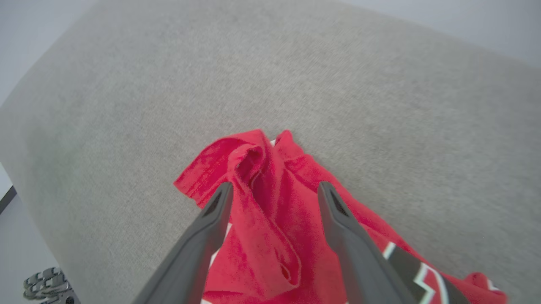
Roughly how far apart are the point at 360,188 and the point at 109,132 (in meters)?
0.289

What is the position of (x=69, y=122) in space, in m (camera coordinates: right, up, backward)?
(-0.277, 0.041, -0.282)

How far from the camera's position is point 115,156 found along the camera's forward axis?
0.782 ft

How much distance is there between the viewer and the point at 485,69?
20.3 cm

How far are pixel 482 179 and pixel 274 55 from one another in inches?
9.10

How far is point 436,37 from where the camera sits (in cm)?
22.7

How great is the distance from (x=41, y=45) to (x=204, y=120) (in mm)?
511

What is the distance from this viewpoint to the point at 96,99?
283 mm

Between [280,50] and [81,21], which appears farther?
[81,21]

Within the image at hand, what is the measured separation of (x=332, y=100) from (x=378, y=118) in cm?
4.6

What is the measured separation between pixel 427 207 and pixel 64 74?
0.523m

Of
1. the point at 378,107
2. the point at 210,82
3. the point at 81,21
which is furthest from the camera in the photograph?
the point at 81,21

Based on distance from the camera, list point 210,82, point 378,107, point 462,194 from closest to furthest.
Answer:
point 462,194
point 378,107
point 210,82

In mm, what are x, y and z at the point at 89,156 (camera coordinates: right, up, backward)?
(-220, -5, -250)

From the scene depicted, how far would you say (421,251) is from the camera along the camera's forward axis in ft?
0.493

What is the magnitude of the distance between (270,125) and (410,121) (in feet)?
0.422

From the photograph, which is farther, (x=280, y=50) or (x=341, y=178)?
(x=280, y=50)

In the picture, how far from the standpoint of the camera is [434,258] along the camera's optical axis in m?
0.147

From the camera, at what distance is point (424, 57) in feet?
0.715

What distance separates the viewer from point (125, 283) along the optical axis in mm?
195

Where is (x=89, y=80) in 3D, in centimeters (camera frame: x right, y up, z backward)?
(-27.0, 10.8, -30.5)

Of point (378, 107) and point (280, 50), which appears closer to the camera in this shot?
point (378, 107)

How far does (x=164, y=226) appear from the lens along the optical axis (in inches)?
7.75
